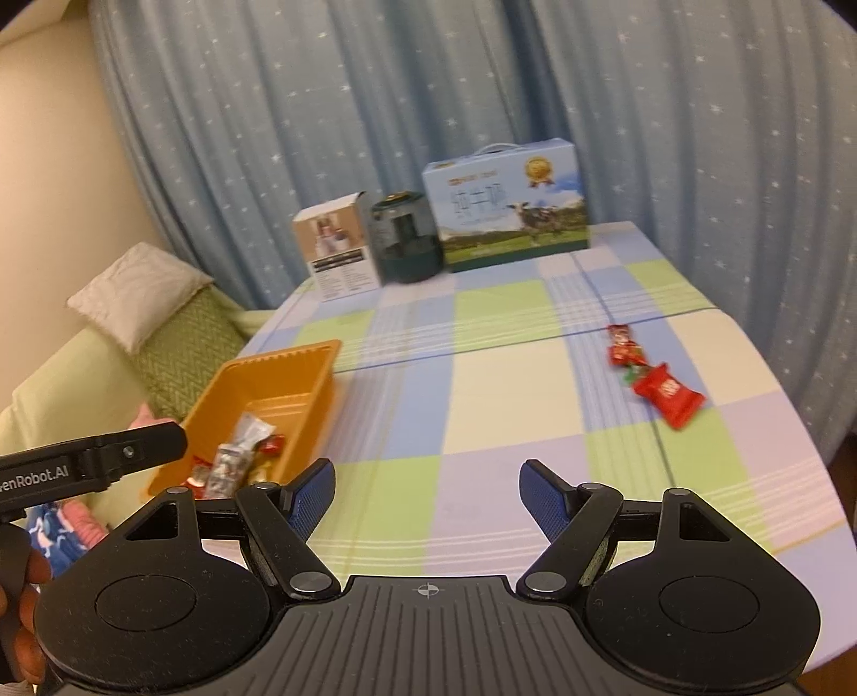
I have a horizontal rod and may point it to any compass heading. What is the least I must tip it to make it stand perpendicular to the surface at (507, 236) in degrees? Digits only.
4
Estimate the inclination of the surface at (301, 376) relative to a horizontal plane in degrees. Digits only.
76
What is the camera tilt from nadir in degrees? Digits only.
57
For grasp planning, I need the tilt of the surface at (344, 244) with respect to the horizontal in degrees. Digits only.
87
